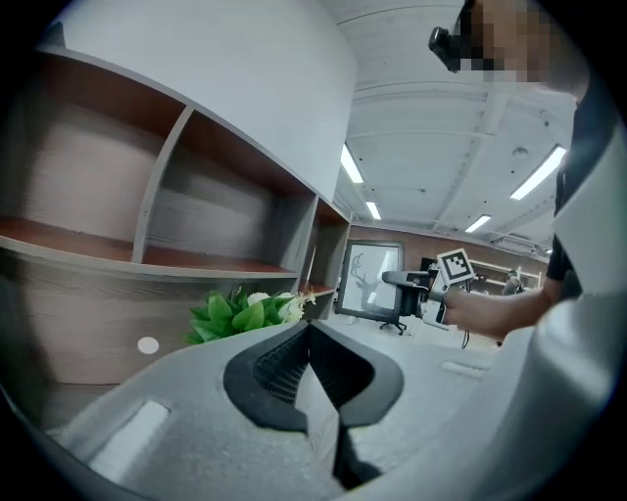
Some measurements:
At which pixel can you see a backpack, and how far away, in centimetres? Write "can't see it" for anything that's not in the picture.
can't see it
